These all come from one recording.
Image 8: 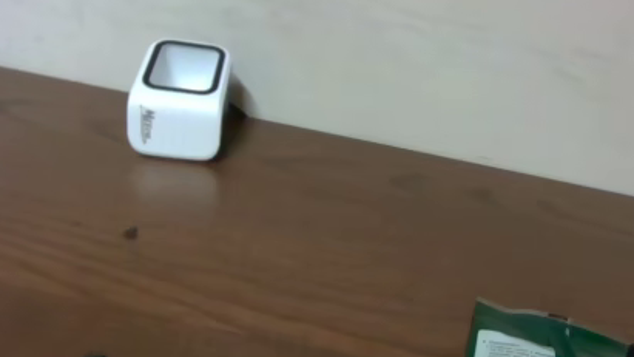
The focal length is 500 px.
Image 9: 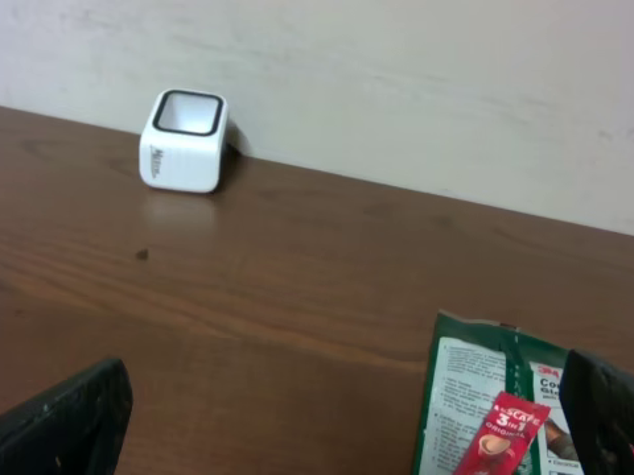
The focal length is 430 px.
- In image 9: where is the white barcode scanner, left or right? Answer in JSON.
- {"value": "left"}
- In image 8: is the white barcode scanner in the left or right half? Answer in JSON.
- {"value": "left"}
